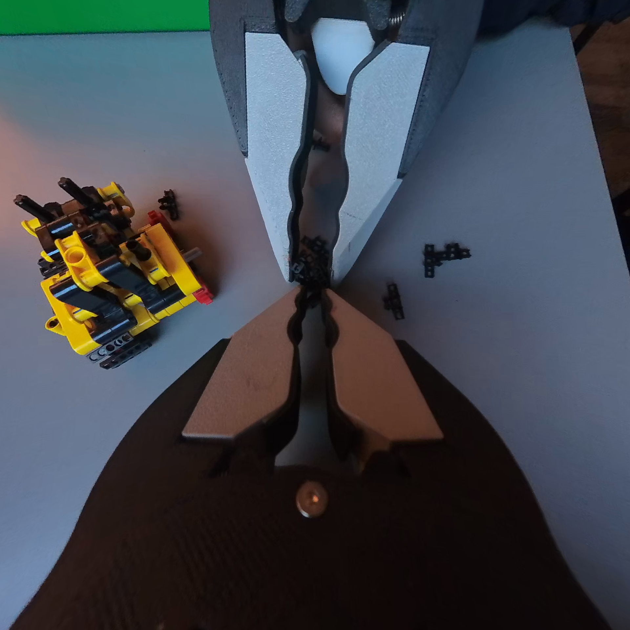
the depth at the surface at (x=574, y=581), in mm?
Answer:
44 millimetres
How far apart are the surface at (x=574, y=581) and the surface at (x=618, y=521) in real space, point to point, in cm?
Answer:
14.6 centimetres
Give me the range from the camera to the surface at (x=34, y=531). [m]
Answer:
0.128 metres
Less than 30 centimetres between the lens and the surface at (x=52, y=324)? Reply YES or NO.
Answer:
YES
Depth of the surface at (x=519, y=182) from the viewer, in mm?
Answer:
173 millimetres
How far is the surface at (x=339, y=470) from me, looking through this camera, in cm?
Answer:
13.4 centimetres
